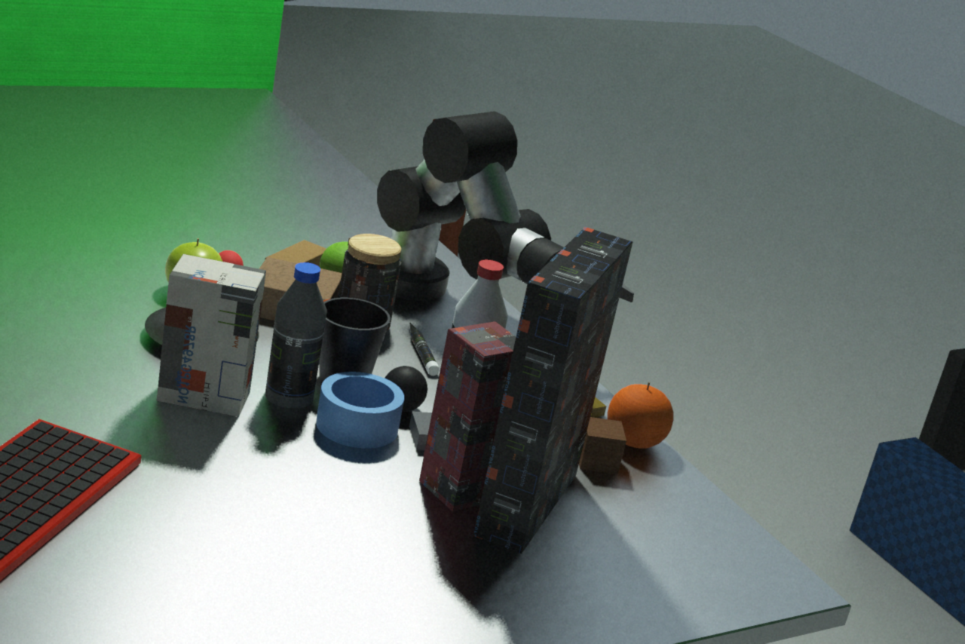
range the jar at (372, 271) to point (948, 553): 1.7 m
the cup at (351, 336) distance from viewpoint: 1.8 m
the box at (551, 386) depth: 1.5 m
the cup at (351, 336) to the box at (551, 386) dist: 0.4 m
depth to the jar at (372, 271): 2.0 m
